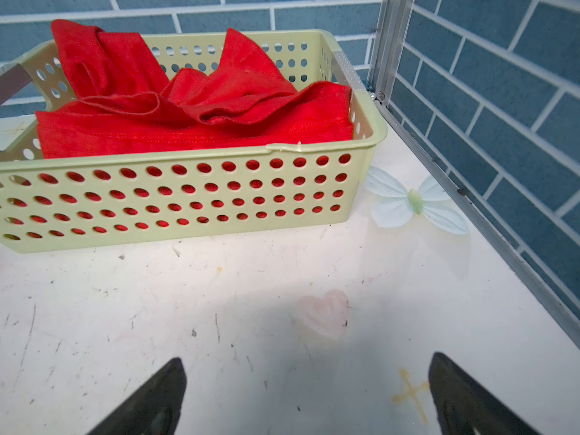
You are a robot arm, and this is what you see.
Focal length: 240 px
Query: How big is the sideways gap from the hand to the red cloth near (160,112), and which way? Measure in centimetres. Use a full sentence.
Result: Centering the tool tip on the red cloth near (160,112) calls for a sideways translation of 9.6 centimetres to the left.
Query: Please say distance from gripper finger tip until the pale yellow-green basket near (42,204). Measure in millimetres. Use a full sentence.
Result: From the fingertips, the distance to the pale yellow-green basket near (42,204) comes to 197 millimetres.
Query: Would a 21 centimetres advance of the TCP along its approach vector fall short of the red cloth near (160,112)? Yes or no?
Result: No
